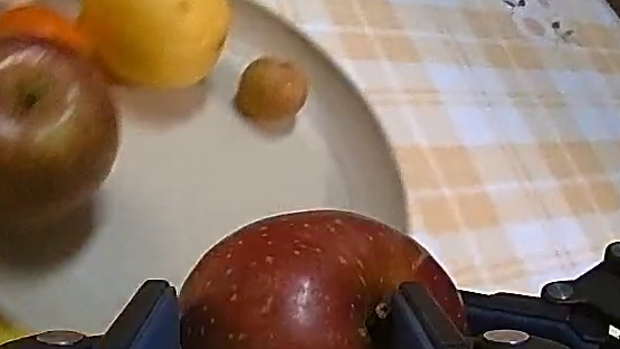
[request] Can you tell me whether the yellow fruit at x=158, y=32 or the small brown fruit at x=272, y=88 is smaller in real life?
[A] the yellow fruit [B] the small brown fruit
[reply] B
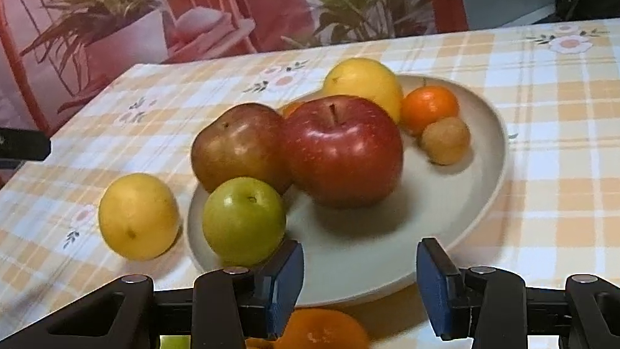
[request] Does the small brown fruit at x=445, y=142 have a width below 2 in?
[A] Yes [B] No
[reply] A
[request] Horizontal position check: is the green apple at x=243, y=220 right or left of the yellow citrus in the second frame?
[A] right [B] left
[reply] B
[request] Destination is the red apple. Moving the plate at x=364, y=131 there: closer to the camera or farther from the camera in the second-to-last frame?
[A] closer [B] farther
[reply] A
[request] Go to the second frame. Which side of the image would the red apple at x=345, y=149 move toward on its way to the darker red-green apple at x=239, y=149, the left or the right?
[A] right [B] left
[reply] B
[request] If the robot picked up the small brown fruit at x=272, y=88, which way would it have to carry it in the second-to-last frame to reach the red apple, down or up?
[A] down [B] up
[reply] A
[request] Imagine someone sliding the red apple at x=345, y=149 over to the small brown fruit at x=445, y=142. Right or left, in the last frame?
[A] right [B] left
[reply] A
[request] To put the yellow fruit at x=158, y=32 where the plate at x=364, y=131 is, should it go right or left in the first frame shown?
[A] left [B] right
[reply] B
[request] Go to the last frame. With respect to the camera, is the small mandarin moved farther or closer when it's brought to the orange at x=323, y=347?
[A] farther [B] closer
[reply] B
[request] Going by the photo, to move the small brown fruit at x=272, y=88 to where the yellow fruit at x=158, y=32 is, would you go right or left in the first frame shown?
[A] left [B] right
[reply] A
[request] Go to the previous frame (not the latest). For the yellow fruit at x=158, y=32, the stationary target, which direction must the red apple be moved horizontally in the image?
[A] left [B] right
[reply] A
